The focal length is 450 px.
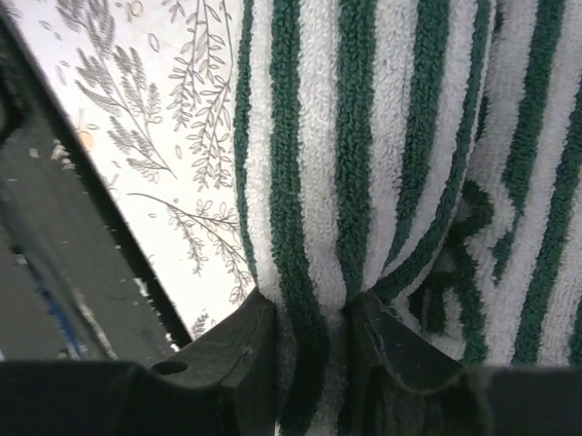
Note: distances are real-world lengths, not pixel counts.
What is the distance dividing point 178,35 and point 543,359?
18.2 centimetres

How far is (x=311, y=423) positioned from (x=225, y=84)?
0.13 m

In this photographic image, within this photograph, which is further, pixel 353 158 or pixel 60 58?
pixel 60 58

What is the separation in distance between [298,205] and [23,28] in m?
0.20

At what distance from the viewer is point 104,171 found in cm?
21.9

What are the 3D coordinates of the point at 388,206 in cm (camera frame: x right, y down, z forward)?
(2.4, -0.3, 10.9)

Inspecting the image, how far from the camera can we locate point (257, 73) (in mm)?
107

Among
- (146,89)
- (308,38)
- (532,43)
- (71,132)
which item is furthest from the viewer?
(71,132)

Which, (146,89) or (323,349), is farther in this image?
(146,89)

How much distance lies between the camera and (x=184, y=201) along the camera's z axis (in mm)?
203

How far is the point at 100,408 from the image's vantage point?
0.110 ft

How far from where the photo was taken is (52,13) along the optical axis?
0.22 metres

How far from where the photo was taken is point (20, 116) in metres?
0.23

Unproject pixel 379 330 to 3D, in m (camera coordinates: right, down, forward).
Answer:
(0.019, 0.024, 0.093)

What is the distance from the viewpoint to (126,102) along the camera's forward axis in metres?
0.21

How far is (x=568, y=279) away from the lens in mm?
126

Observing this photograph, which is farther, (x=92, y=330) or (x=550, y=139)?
(x=92, y=330)

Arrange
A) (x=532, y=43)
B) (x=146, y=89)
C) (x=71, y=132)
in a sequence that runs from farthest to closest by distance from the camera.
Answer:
(x=71, y=132)
(x=146, y=89)
(x=532, y=43)

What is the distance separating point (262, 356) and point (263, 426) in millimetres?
15

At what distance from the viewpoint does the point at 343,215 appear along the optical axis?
107 millimetres

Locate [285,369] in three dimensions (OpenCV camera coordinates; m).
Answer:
(-0.001, 0.040, 0.115)

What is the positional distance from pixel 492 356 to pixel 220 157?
5.06 inches

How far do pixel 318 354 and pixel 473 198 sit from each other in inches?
2.66
